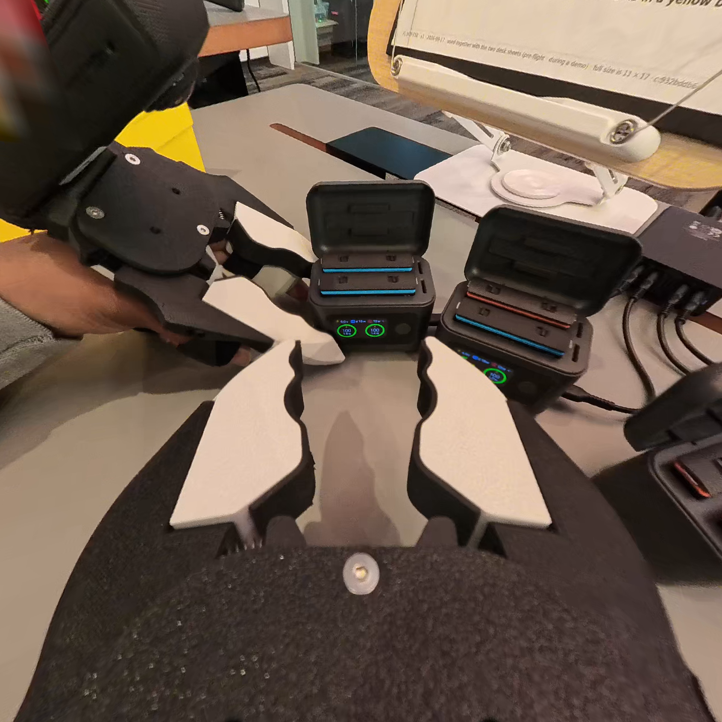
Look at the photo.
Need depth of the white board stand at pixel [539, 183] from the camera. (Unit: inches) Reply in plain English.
Close to 13.1 inches.

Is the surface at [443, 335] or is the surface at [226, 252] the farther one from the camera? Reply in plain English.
Farther: the surface at [226, 252]

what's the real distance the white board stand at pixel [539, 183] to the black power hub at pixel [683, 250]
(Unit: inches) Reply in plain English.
Estimated: 6.1 inches.

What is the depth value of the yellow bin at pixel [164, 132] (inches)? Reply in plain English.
That's 11.8 inches.

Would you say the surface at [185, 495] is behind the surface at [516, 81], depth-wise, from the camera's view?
No.

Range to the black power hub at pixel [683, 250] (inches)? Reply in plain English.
It's about 9.3 inches away.

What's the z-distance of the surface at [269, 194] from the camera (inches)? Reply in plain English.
About 13.7 inches from the camera.

